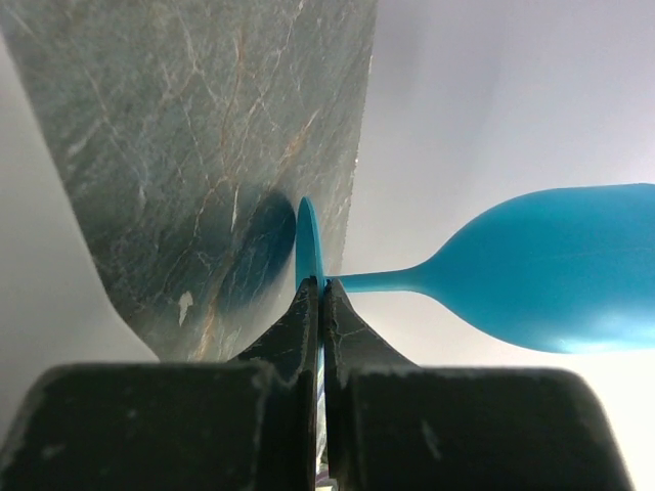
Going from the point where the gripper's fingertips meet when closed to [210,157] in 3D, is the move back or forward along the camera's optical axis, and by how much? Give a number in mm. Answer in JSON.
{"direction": "back", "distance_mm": 45}

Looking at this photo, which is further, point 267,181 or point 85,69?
point 267,181

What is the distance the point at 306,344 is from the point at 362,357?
14 millimetres

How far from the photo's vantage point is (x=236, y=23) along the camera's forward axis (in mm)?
97

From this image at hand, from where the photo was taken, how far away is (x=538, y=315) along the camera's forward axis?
162mm

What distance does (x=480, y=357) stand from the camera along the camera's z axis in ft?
1.522

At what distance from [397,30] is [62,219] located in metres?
0.245

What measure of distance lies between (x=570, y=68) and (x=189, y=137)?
0.786ft

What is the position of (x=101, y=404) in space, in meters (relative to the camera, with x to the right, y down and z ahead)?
(-0.018, 0.013, 0.032)

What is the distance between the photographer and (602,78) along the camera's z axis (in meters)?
0.233

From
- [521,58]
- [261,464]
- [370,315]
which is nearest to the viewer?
[261,464]

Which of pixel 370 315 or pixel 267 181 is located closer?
pixel 267 181

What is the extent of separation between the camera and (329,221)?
26.1 cm

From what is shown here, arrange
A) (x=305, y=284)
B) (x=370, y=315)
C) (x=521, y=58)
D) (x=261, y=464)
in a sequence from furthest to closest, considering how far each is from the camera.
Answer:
1. (x=370, y=315)
2. (x=521, y=58)
3. (x=305, y=284)
4. (x=261, y=464)

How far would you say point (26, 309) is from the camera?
0.217ft

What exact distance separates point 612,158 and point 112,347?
0.990ft

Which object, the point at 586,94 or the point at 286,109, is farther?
the point at 586,94

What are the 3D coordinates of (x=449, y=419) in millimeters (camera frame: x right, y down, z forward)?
(10, 14, 31)

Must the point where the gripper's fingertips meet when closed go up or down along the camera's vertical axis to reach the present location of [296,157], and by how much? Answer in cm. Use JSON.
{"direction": "up", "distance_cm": 5.4}

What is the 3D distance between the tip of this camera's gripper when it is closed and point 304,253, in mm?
29

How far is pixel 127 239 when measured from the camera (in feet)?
0.278

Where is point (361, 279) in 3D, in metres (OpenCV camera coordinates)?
(0.015, 0.014, 0.173)

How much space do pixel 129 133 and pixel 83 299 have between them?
0.033m

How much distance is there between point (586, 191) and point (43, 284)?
0.656 ft

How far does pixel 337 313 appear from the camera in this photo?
0.107 meters

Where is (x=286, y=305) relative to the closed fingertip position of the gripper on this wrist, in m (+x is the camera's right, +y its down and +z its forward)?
(-0.021, 0.016, 0.076)

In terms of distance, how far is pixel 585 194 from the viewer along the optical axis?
0.173m
